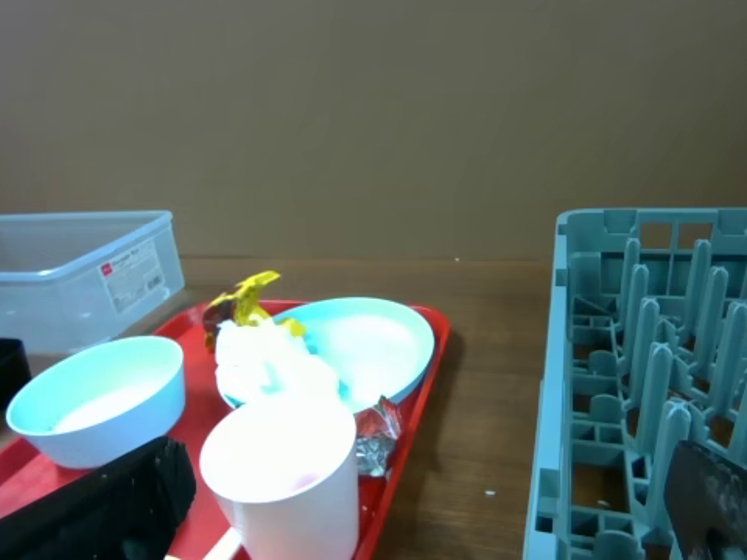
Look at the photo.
> How far does the arm still need to advance before the fingertips are even with the bowl at (103,403)? Tell me briefly.
26.0 cm from the fingertips.
> Is the bowl at (103,403) left or right of the gripper, and by how much? Answer in a sentence.
That's 26.7 cm to the left.
